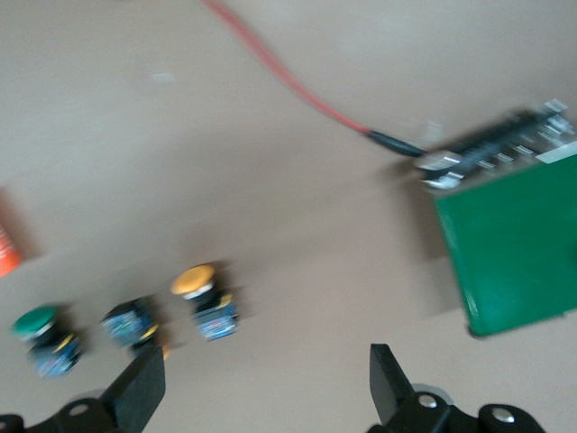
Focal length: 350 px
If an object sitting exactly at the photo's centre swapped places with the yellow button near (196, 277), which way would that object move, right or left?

Left.

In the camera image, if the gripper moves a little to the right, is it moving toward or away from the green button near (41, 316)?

Away from.

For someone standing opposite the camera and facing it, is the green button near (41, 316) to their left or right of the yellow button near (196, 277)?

Right.

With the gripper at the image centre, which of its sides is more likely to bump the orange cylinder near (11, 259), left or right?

Left.

